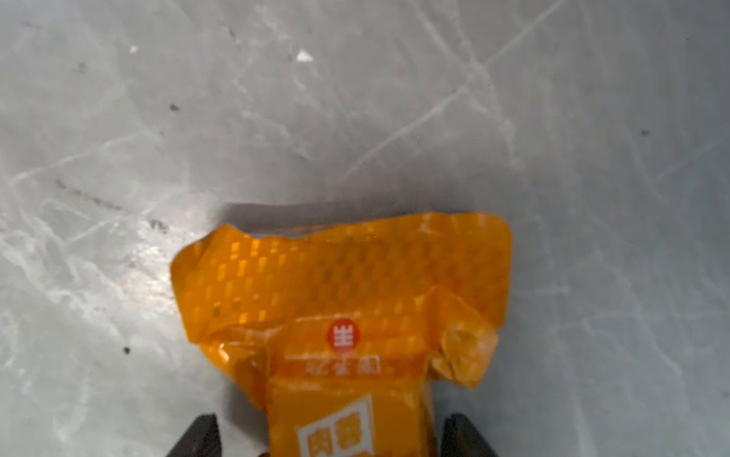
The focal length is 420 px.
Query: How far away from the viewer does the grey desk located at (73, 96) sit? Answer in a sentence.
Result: That's 0.084m.
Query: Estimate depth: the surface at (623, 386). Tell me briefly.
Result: About 0.104m from the camera.
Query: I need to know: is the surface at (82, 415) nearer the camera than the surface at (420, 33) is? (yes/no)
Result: No
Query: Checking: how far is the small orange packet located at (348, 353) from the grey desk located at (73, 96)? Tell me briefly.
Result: Looks like 0.078m.
